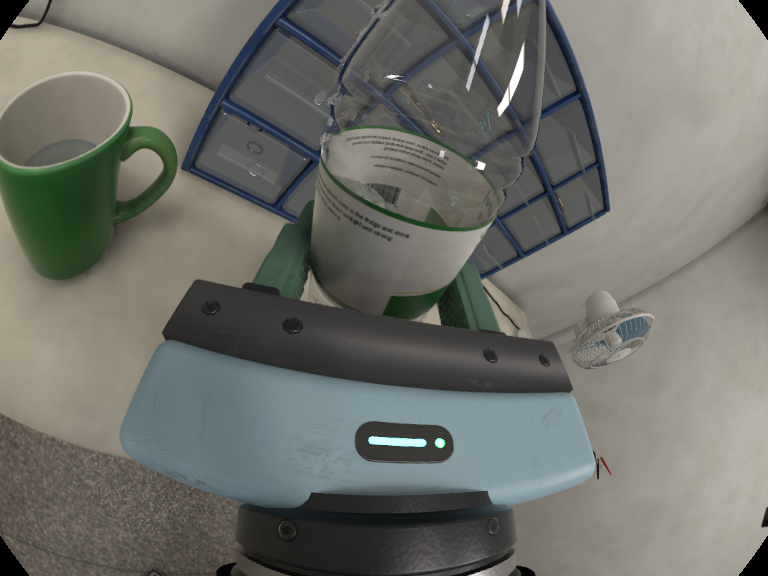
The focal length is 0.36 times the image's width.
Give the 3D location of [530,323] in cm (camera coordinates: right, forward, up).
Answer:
(68.0, 114.8, -16.5)

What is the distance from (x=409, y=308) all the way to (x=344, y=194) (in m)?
0.05

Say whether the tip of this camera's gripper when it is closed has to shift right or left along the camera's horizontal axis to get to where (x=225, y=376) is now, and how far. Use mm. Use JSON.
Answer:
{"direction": "left", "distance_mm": 28}

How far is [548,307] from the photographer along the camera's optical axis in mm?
1009

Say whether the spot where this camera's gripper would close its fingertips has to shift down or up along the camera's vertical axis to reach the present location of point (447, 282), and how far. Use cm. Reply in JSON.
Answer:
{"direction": "down", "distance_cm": 3.0}

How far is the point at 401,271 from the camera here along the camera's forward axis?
0.265ft

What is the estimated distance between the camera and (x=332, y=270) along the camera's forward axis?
3.64 inches

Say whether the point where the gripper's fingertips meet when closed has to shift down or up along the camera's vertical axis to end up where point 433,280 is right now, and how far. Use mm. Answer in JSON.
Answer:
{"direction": "down", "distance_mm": 30}

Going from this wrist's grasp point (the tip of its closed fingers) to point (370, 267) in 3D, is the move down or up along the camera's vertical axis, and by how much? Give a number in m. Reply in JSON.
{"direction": "down", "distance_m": 0.026}

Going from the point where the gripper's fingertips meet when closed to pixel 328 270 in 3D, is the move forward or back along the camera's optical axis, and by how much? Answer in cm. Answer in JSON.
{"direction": "back", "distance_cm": 5.5}

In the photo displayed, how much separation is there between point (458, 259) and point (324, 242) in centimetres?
4.3

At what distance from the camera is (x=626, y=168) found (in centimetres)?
39.7

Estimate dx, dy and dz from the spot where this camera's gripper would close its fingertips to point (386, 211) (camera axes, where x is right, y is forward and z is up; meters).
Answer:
(0.003, -0.084, -0.014)

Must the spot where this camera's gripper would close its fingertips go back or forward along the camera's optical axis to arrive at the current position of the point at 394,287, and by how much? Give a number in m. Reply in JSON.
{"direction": "back", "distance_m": 0.062}

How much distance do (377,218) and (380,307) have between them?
0.04 m

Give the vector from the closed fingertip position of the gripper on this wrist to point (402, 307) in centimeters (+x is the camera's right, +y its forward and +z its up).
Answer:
(0.9, -5.2, -3.9)

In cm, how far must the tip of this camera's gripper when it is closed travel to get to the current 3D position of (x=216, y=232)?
14.0

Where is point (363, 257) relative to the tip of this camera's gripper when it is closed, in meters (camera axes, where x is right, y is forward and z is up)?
(-0.004, -0.069, -0.023)

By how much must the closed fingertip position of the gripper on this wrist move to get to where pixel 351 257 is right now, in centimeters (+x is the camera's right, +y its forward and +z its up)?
(-0.7, -6.7, -2.3)

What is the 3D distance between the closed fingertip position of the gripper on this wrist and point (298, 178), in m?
0.12
